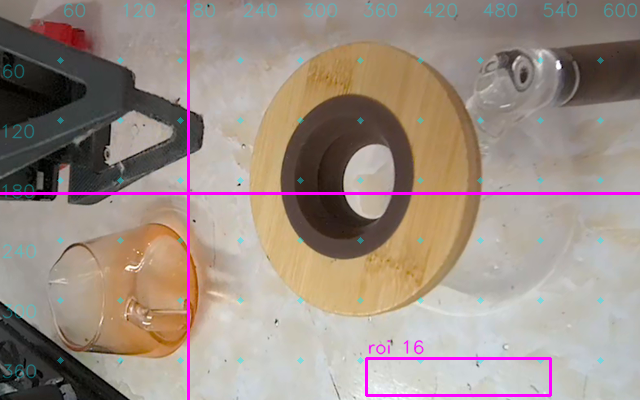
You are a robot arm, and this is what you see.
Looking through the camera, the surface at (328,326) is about 0.365m away.
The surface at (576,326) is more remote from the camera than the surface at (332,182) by 0.055m.
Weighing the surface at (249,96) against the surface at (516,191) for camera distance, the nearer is the surface at (516,191).
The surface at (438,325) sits 0.324m from the camera.
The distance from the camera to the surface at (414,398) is 0.330m.
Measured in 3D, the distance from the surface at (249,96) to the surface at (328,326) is 0.171m.
